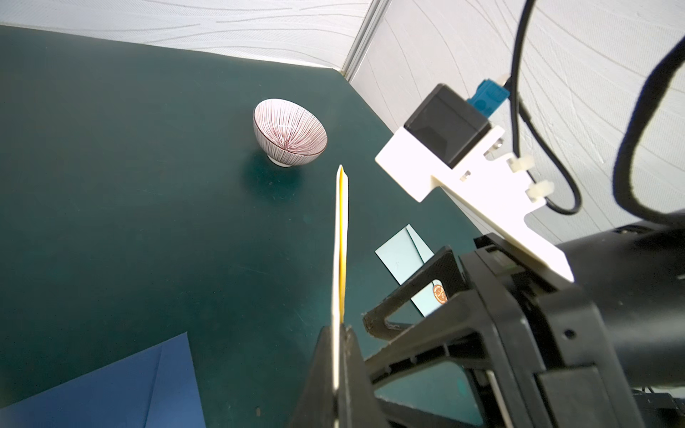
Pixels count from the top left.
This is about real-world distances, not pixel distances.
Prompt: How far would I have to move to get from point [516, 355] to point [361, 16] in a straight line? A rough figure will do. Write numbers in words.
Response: seventy-five centimetres

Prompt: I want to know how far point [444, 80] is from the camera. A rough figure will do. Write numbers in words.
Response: fifty-seven centimetres

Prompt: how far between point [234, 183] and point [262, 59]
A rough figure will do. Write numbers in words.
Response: thirty-six centimetres

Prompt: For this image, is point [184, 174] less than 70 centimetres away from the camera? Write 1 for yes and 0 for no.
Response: 1

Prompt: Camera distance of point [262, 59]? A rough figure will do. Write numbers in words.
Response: fifty-four centimetres

